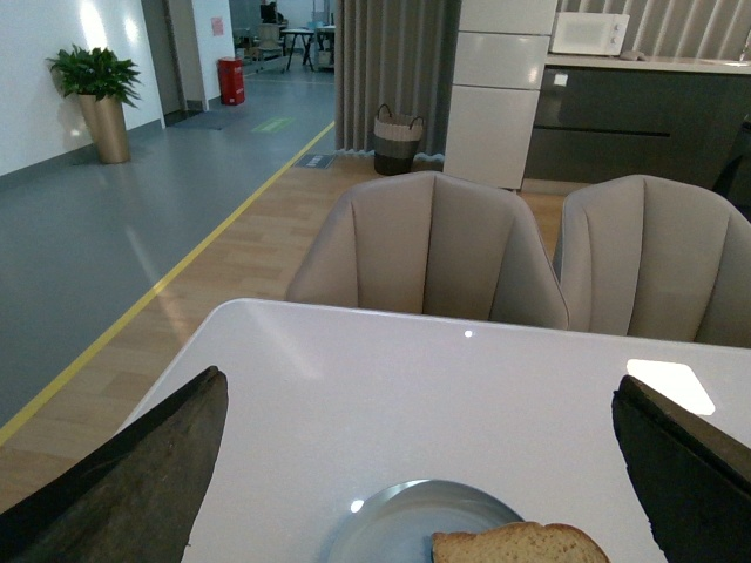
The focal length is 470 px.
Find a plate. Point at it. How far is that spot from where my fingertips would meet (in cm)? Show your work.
Where the fingertips would meet: pixel (415, 386), depth ~ 10.2 cm
Plate: pixel (393, 521), depth ~ 43.5 cm
Forward = object depth - fingertip depth = 43.5 - 10.2 = 33.3 cm
Right of the fingertips ~ 0.9 cm
Down from the fingertips ~ 19.6 cm
Distance = sqrt(forward**2 + right**2 + down**2) = sqrt(33.3**2 + 0.9**2 + 19.6**2) = 38.7 cm
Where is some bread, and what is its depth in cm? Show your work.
Pixel: (522, 545)
Opposite edges: (432, 542), (595, 542)
Apparent size = 595 - 432 = 163 px
Physical size ~ 13.2 cm
Depth = focal length * physical size / apparent size = 470 * 13.2 / 163 = 38.1 cm
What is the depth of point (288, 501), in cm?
46.2
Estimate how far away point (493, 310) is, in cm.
81.8
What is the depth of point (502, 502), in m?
0.433
